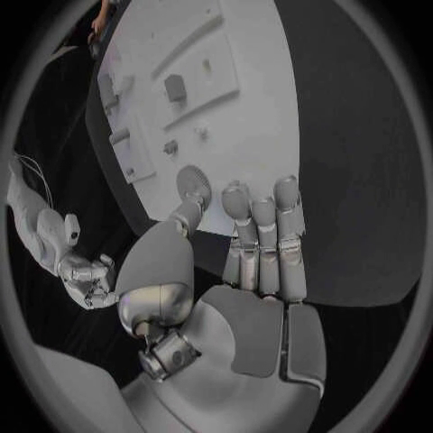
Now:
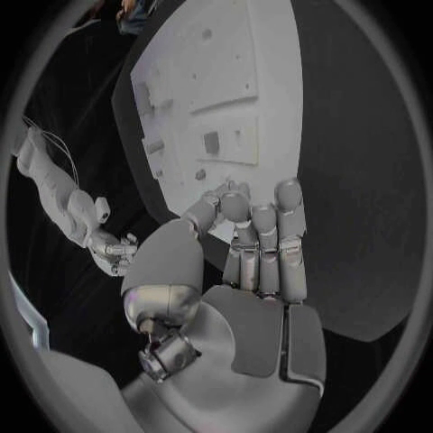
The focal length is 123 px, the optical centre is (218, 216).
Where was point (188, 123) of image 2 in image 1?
[150, 91]
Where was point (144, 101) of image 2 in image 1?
[108, 93]
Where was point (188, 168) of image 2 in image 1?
[158, 148]
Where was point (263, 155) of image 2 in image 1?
[245, 79]
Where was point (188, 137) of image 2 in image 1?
[152, 108]
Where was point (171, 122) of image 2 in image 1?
[135, 101]
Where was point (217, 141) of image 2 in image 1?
[183, 86]
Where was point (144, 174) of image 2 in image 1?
[122, 186]
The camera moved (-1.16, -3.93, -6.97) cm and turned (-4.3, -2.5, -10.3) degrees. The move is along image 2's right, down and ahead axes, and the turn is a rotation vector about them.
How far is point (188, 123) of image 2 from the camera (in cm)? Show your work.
Same point in image 1: (150, 91)
Lens distortion: too large to triangulate
Depth by eye: about 18.7 cm
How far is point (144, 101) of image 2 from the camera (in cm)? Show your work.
Same point in image 1: (108, 93)
Lens distortion: too large to triangulate
Depth by eye: about 18.5 cm
